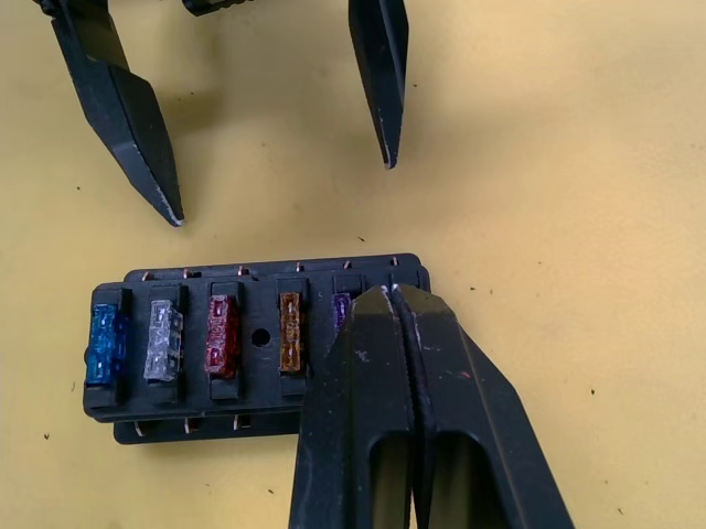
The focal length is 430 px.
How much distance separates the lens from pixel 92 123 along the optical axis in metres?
0.126

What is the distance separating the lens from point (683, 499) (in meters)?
0.117

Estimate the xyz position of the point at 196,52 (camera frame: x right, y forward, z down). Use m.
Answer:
(-0.060, 0.165, -0.079)

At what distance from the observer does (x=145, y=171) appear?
0.428 feet

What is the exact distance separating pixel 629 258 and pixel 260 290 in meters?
0.116

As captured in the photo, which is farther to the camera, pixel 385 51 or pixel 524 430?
pixel 385 51

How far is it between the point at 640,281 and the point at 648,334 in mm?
17

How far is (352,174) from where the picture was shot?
0.149 m

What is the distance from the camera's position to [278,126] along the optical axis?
0.155 metres

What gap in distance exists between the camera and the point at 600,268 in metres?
0.137

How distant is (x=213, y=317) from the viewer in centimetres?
10.6

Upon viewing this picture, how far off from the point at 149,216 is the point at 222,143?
36 mm

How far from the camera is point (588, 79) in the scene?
15.8cm

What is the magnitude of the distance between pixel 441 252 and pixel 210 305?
7.3 centimetres

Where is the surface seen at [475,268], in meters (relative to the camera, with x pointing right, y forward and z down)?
(0.039, 0.137, 0.003)

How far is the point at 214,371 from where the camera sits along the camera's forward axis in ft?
0.332

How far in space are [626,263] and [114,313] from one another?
15.3 centimetres

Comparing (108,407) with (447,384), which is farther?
(108,407)

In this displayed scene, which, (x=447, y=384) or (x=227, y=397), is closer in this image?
(x=447, y=384)

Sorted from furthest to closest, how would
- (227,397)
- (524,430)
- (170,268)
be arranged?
1. (170,268)
2. (227,397)
3. (524,430)

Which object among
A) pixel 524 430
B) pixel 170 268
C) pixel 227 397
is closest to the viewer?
pixel 524 430

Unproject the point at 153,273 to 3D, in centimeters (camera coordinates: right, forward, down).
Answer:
(-6.1, 13.1, 0.5)
